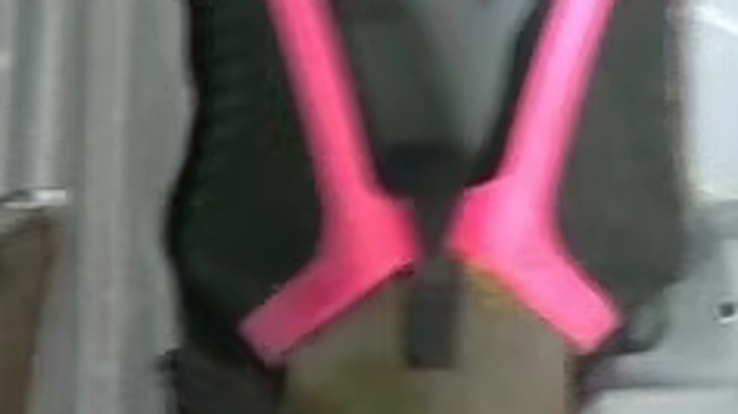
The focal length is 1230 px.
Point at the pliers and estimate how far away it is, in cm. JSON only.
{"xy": [431, 297], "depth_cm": 11.6}
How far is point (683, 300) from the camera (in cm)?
13.0
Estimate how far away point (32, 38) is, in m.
0.122
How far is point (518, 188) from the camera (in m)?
0.116
